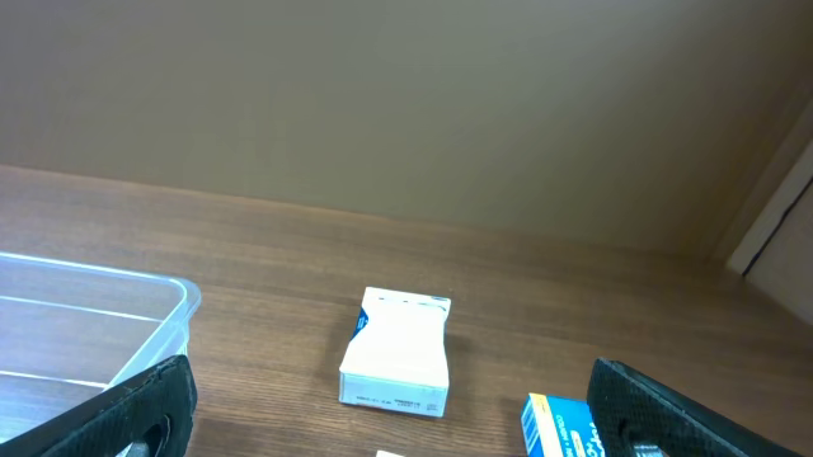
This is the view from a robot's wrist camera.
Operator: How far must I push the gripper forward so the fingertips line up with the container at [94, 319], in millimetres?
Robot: 144 mm
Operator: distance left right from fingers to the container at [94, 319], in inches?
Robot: 8.0 in left
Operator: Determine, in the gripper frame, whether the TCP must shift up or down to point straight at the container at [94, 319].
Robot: down
